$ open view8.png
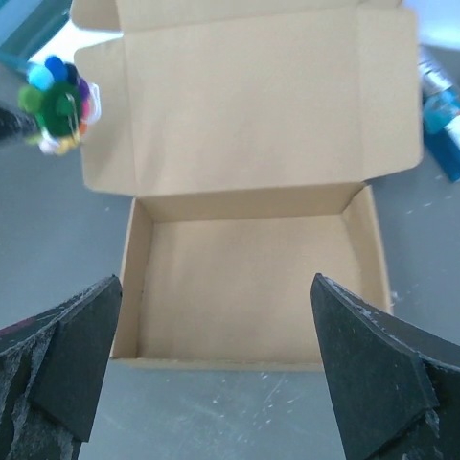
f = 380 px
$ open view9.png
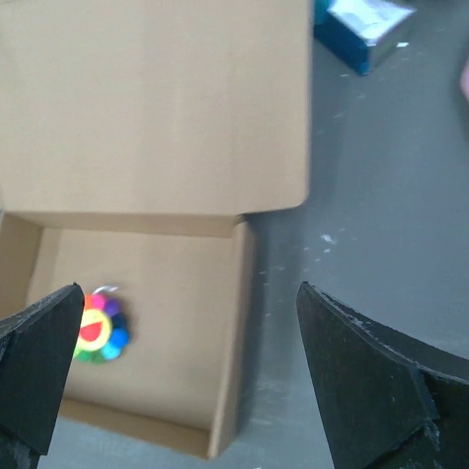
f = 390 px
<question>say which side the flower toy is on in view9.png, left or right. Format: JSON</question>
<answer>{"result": "left"}</answer>
